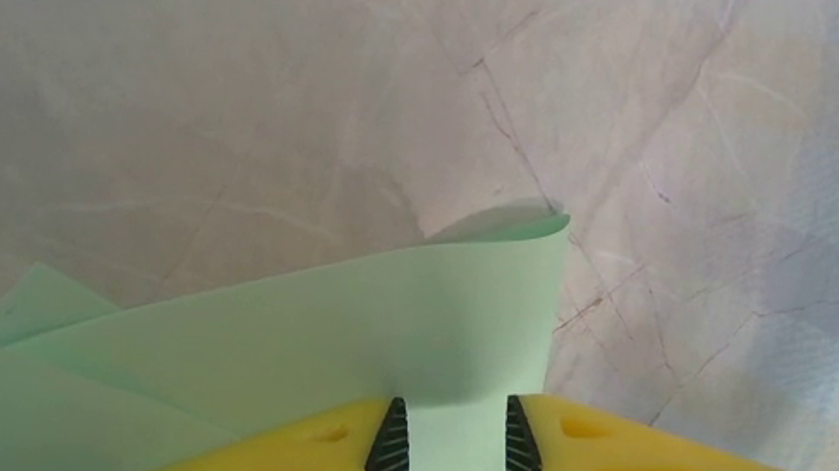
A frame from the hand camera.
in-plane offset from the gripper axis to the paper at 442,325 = 0.1 centimeters to the left, 1.2 centimeters up.
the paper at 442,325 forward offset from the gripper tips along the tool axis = 0.7 centimeters.
